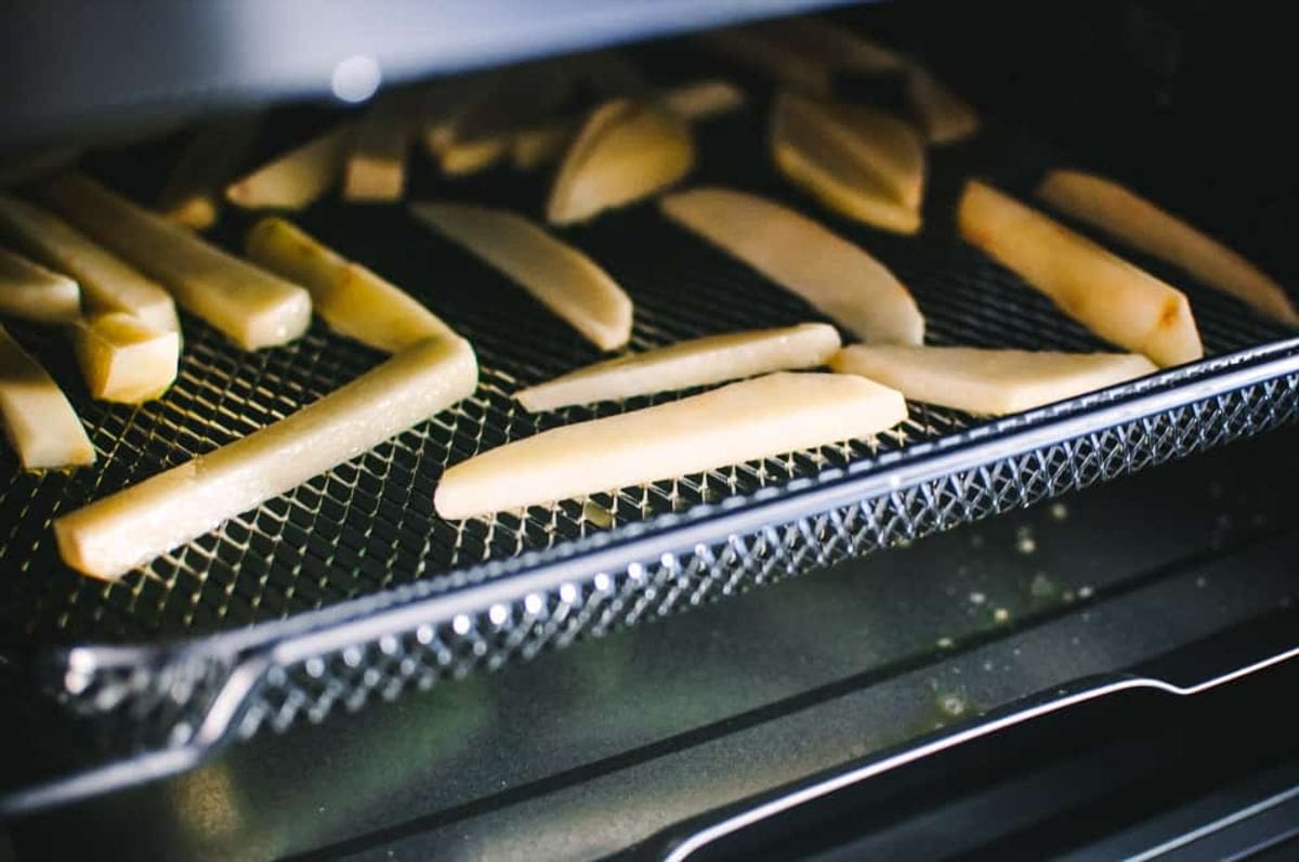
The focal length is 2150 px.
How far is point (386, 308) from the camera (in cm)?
43.8
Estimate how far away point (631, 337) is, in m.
0.449
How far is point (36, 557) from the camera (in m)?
0.374
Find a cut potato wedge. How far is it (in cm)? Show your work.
Location: (670, 442)
Endpoints: (436, 493), (901, 395)
Span in the image = sqrt((901 - 436)**2 + (493 - 395)**2) = 475 px
True span ~ 8.5 cm
Depth = focal length * true span / span in the image = 2150 * 8.5 / 475 = 38.5 cm
